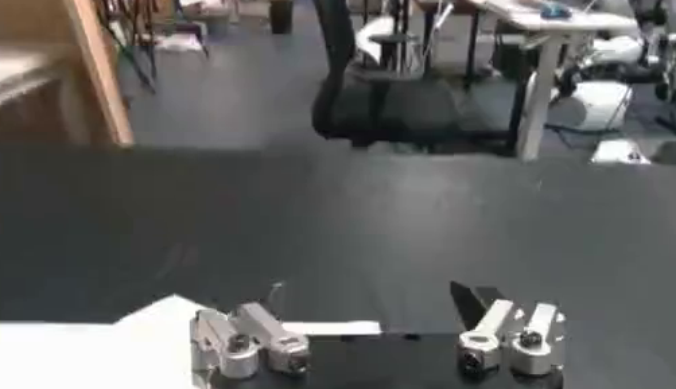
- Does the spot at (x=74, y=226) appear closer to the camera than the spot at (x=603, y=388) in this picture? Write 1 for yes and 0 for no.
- 0
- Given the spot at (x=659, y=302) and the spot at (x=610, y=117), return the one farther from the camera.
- The spot at (x=610, y=117).
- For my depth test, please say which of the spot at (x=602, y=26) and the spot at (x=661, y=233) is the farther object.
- The spot at (x=602, y=26).
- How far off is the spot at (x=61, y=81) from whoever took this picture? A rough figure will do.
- 116 centimeters.
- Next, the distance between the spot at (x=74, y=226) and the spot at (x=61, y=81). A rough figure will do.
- 92 centimeters.
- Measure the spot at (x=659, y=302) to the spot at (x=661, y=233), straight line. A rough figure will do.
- 11 centimeters.
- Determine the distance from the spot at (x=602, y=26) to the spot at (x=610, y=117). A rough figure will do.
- 139 centimeters.
